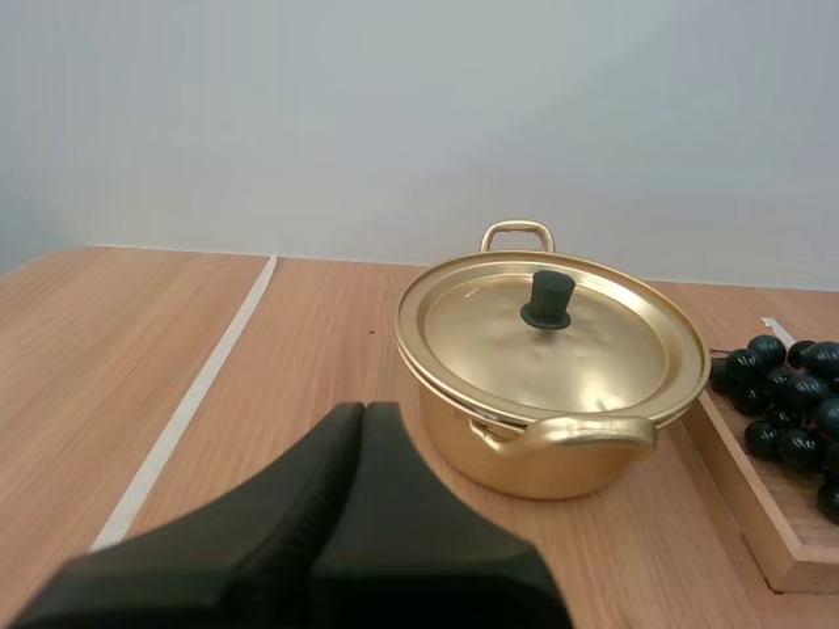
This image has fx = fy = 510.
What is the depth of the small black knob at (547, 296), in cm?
28.1
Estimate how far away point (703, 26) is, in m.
0.39
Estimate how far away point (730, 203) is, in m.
0.46
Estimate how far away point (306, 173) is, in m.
0.46
